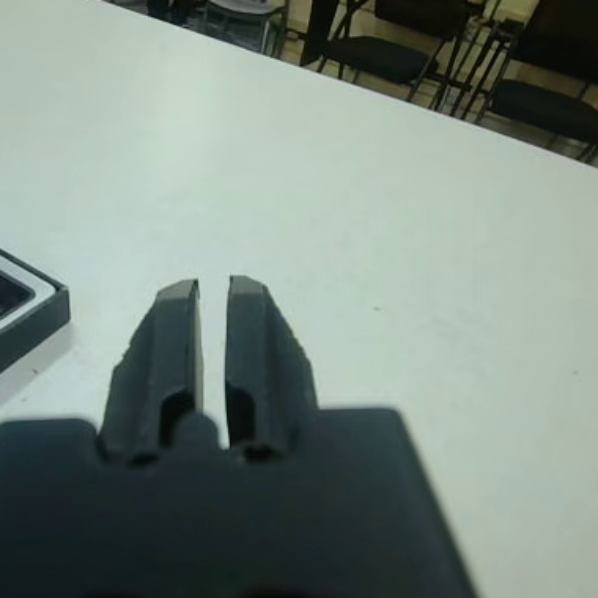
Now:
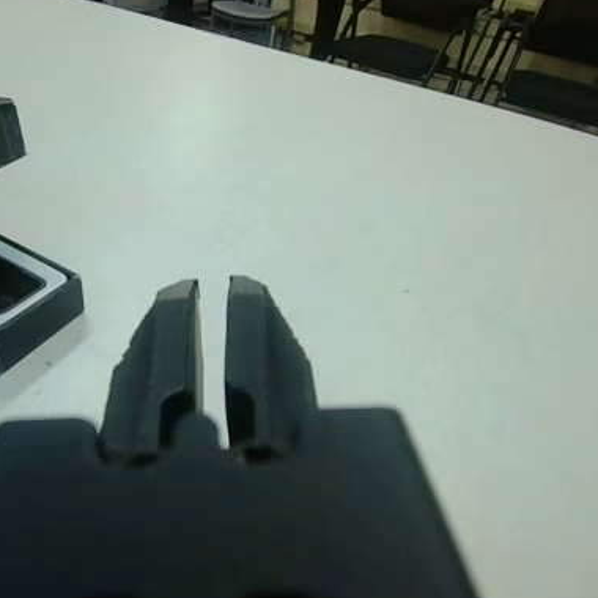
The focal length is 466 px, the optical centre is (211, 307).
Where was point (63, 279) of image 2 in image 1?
[52, 290]
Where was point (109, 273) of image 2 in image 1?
[96, 282]
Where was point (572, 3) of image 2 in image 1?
[560, 16]
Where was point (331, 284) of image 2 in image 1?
[307, 299]
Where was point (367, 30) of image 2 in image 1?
[360, 31]
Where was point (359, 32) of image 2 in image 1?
[352, 33]
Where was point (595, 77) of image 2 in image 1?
[579, 90]
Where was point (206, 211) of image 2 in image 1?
[192, 222]
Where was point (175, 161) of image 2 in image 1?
[163, 169]
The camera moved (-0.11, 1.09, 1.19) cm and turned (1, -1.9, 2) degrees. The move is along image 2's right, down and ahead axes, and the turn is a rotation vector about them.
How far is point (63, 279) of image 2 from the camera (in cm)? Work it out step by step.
In image 1: (52, 290)
Lens distortion: small
Corrected for the turn = (52, 290) rotated by (-1, 1.9, -2) degrees = (69, 304)
Parallax in y = 304 - 279 = 25 px
Pixels from centre = 304 - 307 = -3 px
Depth = (focal length * move down - pixels from centre * move ahead) / parallax = (466 * 1.09 - (-3) * 1.19) / 25 = (507.94 - (-3.57)) / 25 = 511.51 / 25 = 20.5 cm
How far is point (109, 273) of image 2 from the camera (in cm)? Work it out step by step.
In image 1: (96, 282)
Lens distortion: small
Corrected for the turn = (96, 282) rotated by (-1, 1.9, -2) degrees = (112, 294)
Parallax in y = 294 - 273 = 21 px
Pixels from centre = 294 - 307 = -13 px
Depth = (focal length * move down - pixels from centre * move ahead) / parallax = (466 * 1.09 - (-13) * 1.19) / 21 = (507.94 - (-15.47)) / 21 = 523.41 / 21 = 24.9 cm
